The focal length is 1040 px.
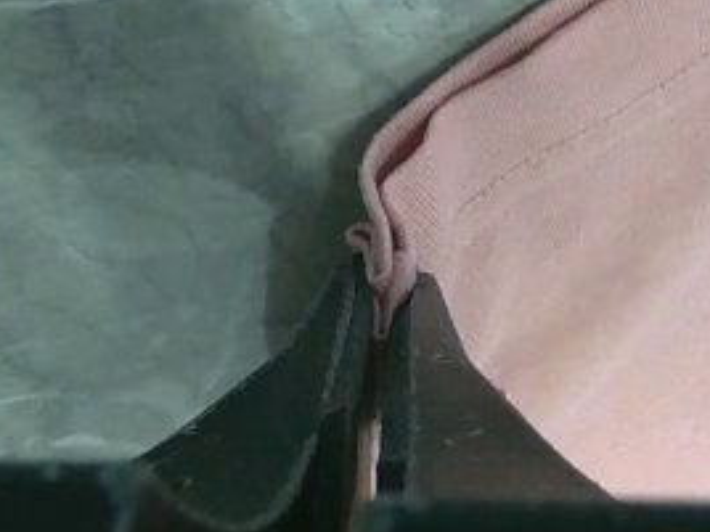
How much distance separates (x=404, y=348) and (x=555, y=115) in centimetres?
6.1

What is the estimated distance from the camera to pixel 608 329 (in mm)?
194

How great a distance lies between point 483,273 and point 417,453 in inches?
3.71

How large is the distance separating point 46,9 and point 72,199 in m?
0.029

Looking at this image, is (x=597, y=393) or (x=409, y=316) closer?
(x=409, y=316)

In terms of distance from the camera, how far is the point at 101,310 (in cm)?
15.7

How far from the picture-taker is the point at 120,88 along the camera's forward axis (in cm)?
13.4

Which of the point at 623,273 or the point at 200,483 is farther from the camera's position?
the point at 623,273

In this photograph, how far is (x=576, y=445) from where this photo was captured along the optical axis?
8.44 inches

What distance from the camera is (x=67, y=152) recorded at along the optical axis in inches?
5.43

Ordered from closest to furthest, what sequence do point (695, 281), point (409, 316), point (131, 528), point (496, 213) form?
point (131, 528), point (409, 316), point (496, 213), point (695, 281)

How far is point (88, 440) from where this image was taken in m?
0.175

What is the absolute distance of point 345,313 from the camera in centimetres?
12.2

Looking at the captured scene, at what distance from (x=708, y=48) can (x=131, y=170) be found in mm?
89

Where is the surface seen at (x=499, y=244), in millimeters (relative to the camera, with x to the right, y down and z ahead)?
(24, -4, 171)

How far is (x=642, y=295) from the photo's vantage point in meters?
0.191

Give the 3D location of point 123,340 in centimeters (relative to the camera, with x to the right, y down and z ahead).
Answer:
(-3.5, 1.1, 16.3)

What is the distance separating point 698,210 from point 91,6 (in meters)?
0.110

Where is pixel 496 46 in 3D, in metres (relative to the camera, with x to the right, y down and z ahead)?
(0.020, -0.032, 0.146)

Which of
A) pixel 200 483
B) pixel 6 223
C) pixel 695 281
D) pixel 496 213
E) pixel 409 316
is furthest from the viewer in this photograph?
pixel 695 281

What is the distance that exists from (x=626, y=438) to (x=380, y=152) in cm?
10.1

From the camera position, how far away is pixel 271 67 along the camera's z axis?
138 millimetres

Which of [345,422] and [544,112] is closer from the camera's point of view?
[345,422]
